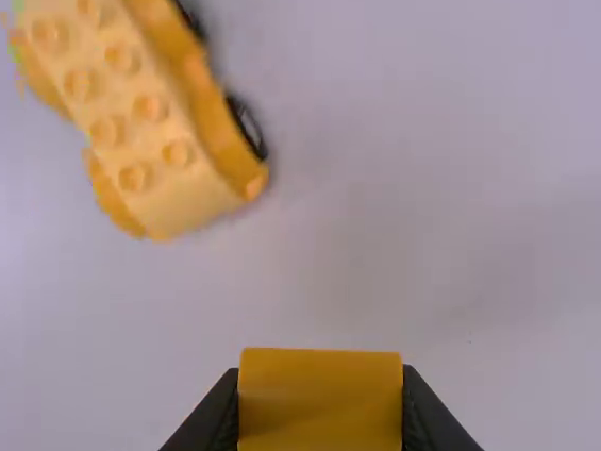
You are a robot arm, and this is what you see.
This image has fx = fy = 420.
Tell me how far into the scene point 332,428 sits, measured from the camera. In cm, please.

7.3 centimeters

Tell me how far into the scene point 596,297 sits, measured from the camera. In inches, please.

6.8 inches

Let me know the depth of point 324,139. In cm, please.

16.6 centimeters

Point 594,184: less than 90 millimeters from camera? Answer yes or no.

no

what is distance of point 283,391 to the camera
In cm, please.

7.5 centimeters

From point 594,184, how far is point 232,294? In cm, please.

15.6 centimeters

